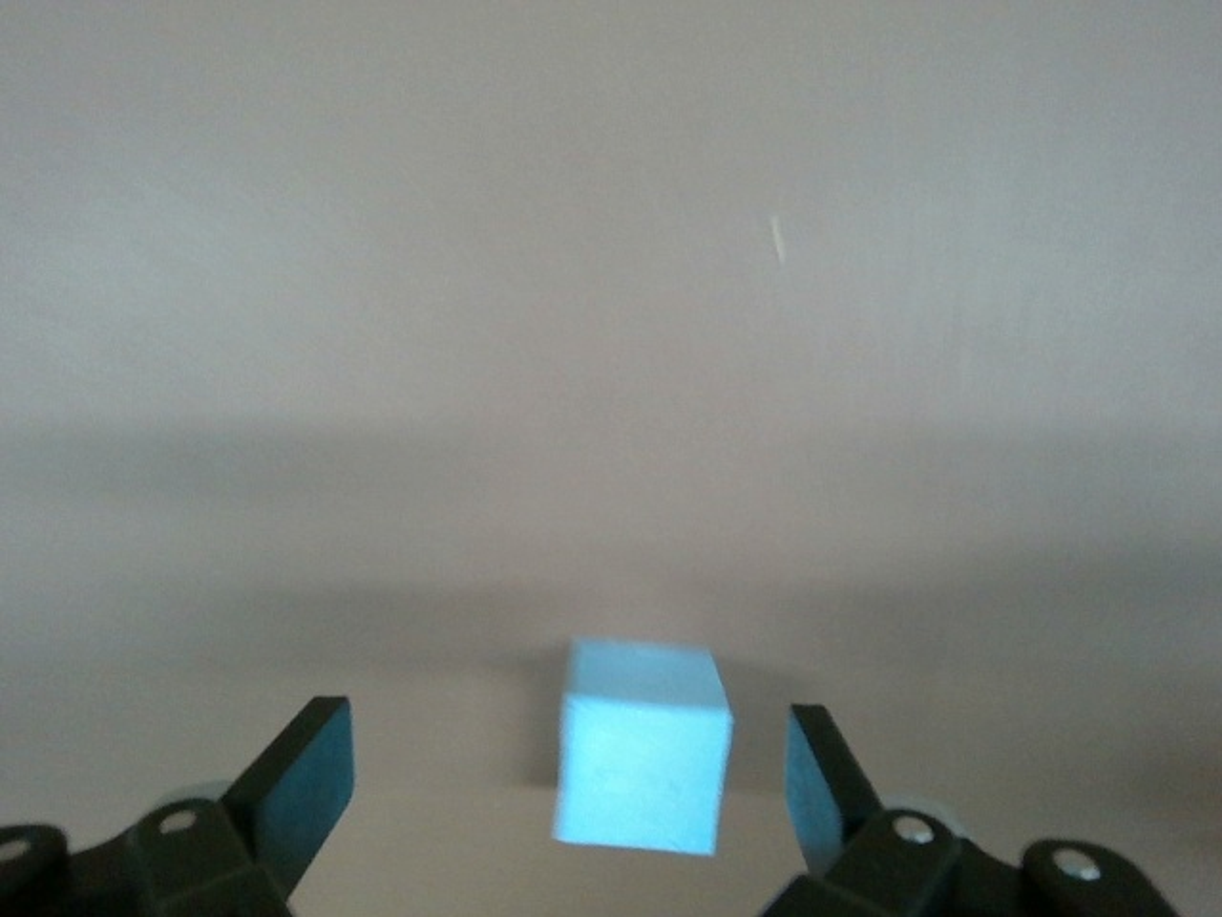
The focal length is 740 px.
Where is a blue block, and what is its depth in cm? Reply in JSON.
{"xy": [642, 746], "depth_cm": 27.5}
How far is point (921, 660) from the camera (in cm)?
32.8
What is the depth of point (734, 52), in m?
0.29
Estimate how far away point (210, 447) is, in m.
0.32
